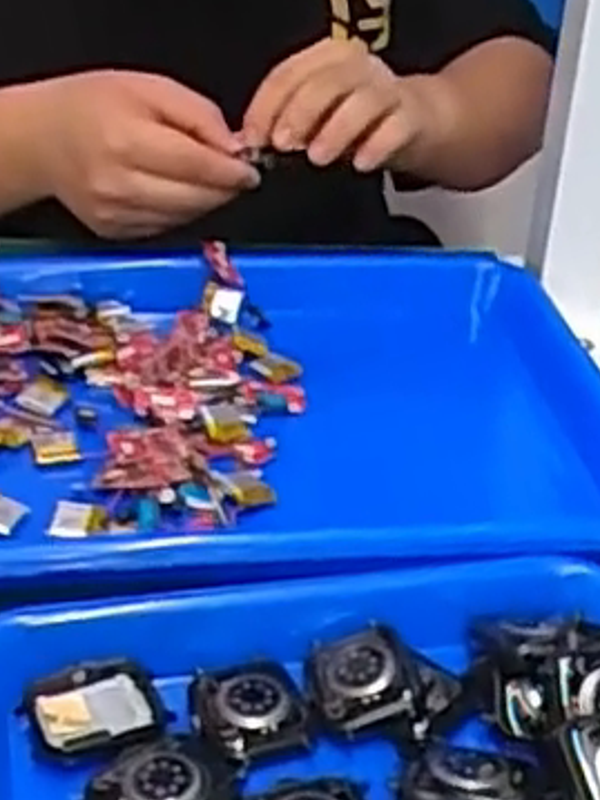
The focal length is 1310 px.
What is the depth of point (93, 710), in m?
0.448
